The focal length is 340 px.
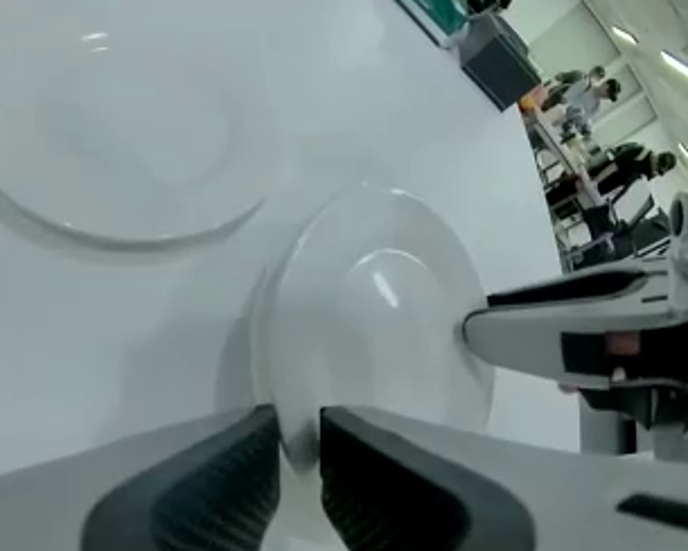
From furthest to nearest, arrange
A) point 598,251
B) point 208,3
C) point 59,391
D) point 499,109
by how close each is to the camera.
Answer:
point 598,251
point 499,109
point 208,3
point 59,391

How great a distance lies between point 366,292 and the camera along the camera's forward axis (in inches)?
6.19

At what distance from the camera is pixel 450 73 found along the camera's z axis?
495 millimetres

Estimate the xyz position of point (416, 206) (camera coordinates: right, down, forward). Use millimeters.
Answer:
(36, -34, 166)

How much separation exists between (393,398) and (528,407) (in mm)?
178

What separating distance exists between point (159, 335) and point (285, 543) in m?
0.093

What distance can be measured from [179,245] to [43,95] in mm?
97

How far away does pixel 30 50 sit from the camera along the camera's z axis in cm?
10.5

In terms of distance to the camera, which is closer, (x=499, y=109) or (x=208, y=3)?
(x=208, y=3)

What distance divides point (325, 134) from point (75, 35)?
0.543 ft

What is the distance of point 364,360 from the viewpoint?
0.503 feet

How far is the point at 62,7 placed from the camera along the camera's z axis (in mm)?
122

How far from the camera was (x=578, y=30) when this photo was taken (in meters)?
4.719

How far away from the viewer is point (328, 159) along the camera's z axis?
211 mm

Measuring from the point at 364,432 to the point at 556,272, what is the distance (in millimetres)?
442

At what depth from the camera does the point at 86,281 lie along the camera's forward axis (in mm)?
101

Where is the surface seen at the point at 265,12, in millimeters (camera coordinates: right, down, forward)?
(-63, -227, 241)

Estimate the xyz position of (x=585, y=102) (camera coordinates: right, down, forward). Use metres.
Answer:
(2.471, -1.657, 2.873)

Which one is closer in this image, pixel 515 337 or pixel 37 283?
pixel 37 283

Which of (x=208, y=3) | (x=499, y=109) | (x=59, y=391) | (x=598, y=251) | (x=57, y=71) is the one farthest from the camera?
(x=598, y=251)

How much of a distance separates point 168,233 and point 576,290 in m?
0.219

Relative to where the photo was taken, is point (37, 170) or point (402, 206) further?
point (402, 206)

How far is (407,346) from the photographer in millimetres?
166
